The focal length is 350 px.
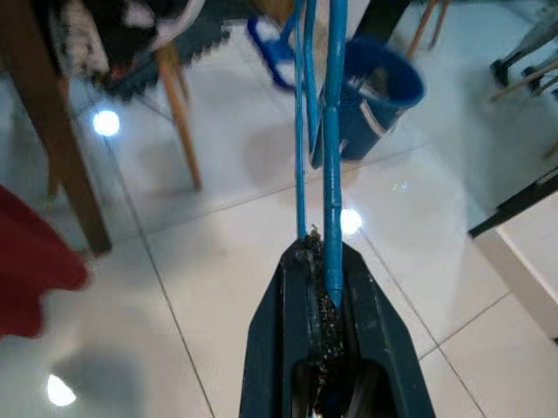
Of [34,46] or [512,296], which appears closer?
[34,46]

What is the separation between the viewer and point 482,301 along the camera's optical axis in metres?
1.064

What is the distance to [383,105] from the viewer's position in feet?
3.178

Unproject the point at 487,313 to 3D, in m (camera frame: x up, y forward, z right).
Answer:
(-0.322, 1.049, 0.621)

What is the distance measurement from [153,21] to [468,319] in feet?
3.535

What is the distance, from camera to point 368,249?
1068mm

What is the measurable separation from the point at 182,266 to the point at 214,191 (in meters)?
0.239

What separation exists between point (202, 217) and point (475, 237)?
903 millimetres

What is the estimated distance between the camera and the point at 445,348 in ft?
3.126

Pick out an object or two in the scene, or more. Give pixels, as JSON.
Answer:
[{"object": "blue hanger", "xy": [331, 131]}]

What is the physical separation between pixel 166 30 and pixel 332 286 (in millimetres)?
583

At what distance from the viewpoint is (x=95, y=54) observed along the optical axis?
1.665ft

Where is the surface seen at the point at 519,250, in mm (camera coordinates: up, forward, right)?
(-133, 1069, 729)

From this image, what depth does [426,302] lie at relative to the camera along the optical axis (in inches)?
40.09

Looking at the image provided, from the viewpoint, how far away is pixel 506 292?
43.81 inches

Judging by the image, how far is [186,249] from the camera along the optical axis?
89.8 cm

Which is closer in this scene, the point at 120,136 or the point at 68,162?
the point at 68,162

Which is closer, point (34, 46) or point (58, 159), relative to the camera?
point (34, 46)
